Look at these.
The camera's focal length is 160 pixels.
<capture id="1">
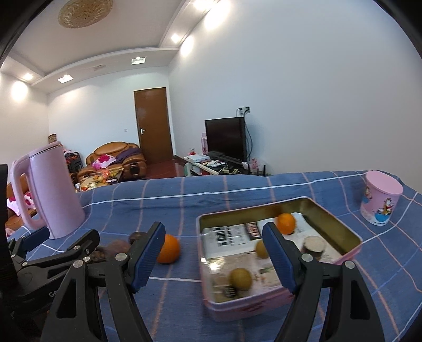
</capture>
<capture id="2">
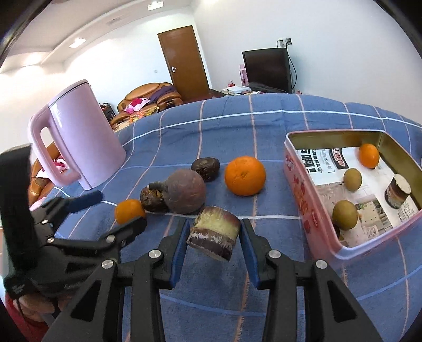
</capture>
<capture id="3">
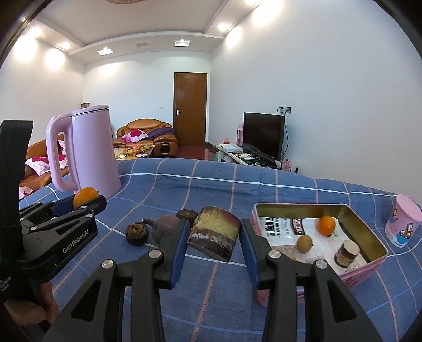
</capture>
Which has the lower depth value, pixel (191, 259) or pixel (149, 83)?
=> Pixel (191, 259)
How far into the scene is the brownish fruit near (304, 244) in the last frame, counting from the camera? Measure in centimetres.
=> 19.4 cm
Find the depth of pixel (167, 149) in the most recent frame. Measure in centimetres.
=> 316.6 cm
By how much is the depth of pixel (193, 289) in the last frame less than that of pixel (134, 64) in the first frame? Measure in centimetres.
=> 282.0 cm
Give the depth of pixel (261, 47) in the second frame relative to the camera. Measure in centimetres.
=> 132.1 cm
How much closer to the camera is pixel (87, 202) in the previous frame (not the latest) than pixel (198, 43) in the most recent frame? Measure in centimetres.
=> 269.5 cm
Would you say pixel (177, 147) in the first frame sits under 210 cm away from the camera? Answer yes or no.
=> No
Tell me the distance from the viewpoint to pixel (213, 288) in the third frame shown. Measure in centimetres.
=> 15.5 cm
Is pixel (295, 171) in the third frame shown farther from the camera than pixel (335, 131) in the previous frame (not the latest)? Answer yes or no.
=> Yes
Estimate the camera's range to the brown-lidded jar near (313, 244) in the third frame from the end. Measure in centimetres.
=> 16.7 cm
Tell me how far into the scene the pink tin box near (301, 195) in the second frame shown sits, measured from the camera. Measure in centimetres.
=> 13.8 cm
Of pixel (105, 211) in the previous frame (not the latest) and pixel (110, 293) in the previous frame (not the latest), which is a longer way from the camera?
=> Pixel (105, 211) in the previous frame (not the latest)
